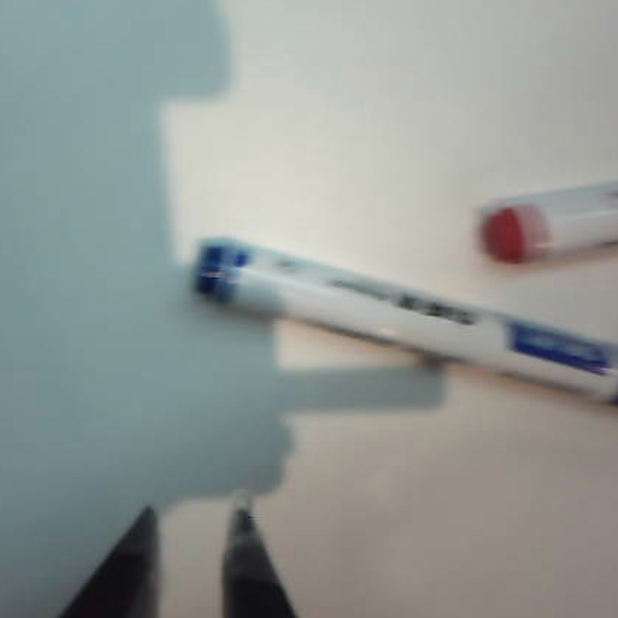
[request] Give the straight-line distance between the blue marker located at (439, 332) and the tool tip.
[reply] 9.3 centimeters
